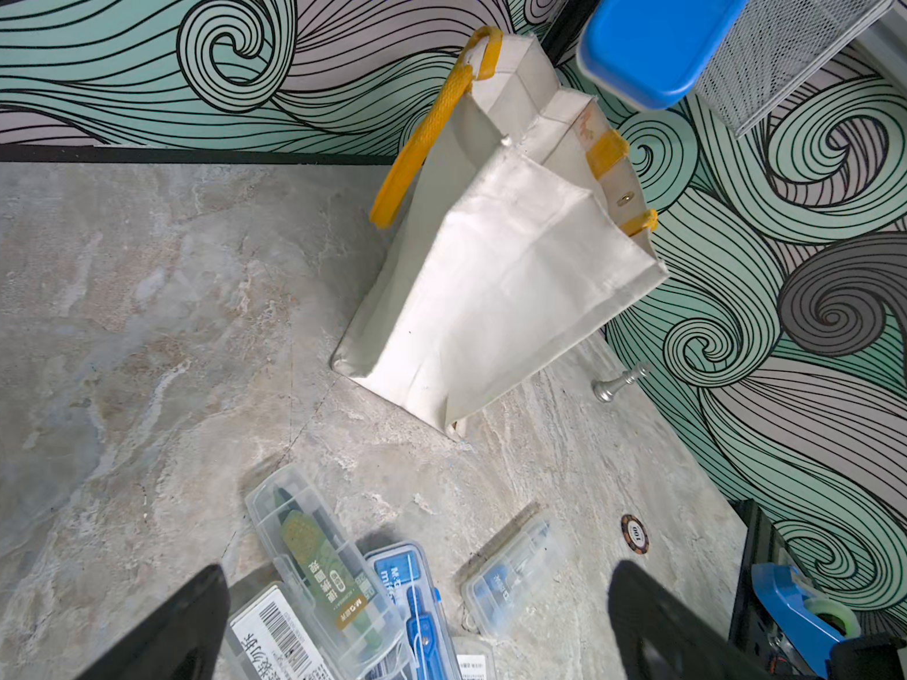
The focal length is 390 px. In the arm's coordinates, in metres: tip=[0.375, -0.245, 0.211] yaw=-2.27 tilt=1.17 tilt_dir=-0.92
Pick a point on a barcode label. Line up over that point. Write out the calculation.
Barcode label: at (470, 662)
Spot straight below the gripper: (272, 628)
Gap right in the picture ≈ 0.141 m
Gap up in the picture ≈ -0.016 m
Picture right, in the arm's axes = (cos(yaw), sin(yaw)) = (cos(-2.27), sin(-2.27)) = (-0.644, -0.765)
Picture up, in the arm's axes = (-sin(yaw), cos(yaw)) = (0.765, -0.644)
Move = gap right · picture right + gap up · picture up = 0.141 · (-0.644, -0.765) + (-0.016) · (0.765, -0.644) = (-0.103, -0.098) m
Goal = tip + move = (0.375, -0.245) + (-0.103, -0.098) = (0.272, -0.343) m
Length of the move = √((-0.103)² + (-0.098)²) = 0.142 m
Lined up before moving (within 0.02 m)? 0.142 ≥ 0.02, so no
